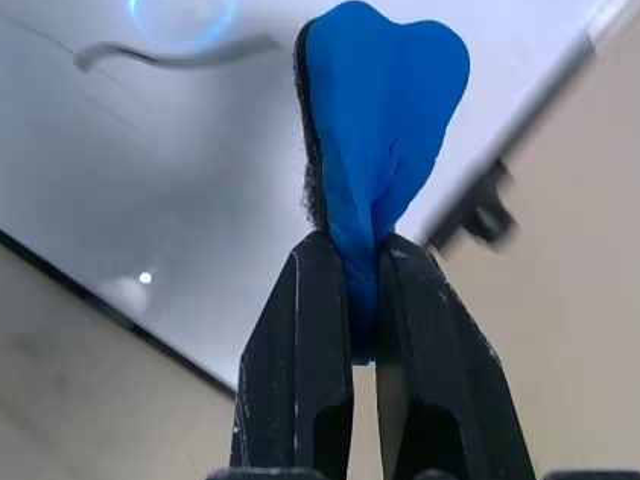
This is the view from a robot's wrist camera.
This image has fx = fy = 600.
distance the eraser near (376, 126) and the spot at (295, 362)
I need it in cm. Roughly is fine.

~5 cm

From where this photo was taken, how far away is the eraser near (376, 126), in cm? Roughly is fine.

~12 cm

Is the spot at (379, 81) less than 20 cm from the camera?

yes

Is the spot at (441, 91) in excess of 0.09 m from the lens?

yes

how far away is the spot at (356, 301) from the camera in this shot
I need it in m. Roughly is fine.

~0.11 m

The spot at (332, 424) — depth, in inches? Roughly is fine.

~3 in

